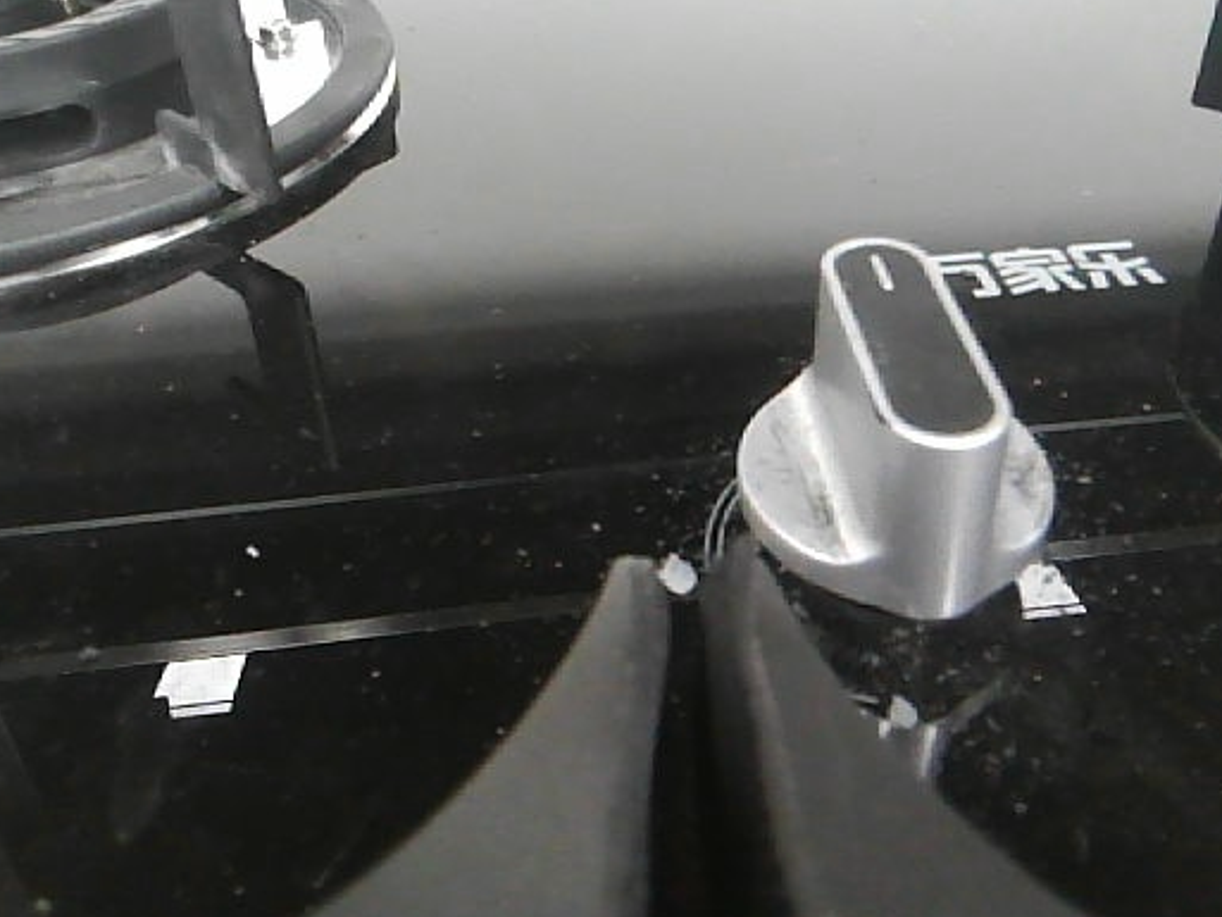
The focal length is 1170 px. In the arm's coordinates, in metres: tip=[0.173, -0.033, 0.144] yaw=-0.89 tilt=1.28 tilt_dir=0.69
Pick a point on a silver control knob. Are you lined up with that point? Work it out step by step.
Silver control knob: at (901, 456)
Going straight down, the gripper lands at: (676, 820)
Offset right in the image ≈ 0.025 m
Offset up in the image ≈ 0.024 m
Image right, in the arm's axes = (cos(yaw), sin(yaw)) = (cos(-0.89), sin(-0.89)) = (0.629, -0.777)
Image up, in the arm's axes = (-sin(yaw), cos(yaw)) = (0.777, 0.629)
Move = offset right * image right + offset up * image up = 0.025 * (0.629, -0.777) + 0.024 * (0.777, 0.629) = (0.034, -0.004) m
Goal = tip + move = (0.173, -0.033) + (0.034, -0.004) = (0.207, -0.037) m
Length of the move = sqrt(0.034^2 + (-0.004)^2) = 0.034 m
Lined up (within 0.02 m)? 0.034 >= 0.02, so no
